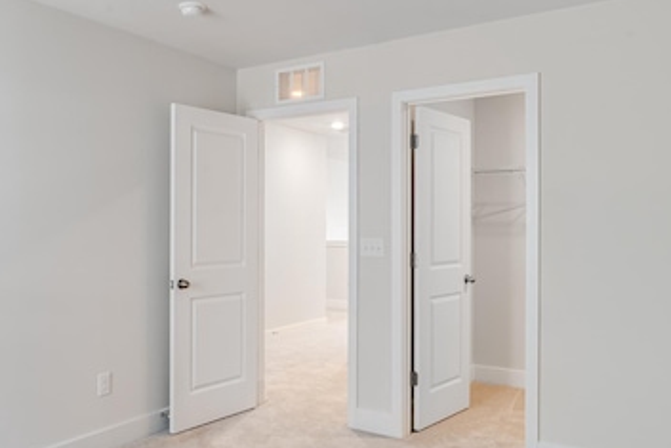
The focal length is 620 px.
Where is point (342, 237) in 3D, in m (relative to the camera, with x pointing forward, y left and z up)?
(8.92, -0.07, -0.20)

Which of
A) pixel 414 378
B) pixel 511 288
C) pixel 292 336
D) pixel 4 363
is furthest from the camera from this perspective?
pixel 292 336

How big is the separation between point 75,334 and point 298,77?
2.14m

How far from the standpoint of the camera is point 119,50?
137 inches

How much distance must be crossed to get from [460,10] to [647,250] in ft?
4.92

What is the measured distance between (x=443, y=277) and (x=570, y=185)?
3.51 ft

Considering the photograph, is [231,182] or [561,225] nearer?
[561,225]

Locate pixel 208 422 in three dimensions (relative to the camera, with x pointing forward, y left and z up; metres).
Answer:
(3.87, 0.82, -1.27)

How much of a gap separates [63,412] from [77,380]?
18 cm

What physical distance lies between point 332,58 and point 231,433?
242 centimetres

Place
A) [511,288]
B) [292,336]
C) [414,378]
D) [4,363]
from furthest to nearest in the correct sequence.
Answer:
1. [292,336]
2. [511,288]
3. [414,378]
4. [4,363]

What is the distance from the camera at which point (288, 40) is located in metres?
3.71

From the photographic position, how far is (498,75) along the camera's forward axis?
3.44 meters

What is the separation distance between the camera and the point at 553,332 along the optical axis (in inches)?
130

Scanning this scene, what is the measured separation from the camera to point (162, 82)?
3.77 m

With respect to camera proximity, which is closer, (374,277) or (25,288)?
(25,288)

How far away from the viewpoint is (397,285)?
3757 mm

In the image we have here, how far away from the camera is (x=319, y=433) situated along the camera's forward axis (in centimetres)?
373

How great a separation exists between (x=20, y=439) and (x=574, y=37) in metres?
3.44

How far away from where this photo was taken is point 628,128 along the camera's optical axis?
3.13m

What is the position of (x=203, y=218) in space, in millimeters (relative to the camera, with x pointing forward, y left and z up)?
(3839, 842, 35)

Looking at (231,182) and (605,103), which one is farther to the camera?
(231,182)

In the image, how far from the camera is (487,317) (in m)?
5.05
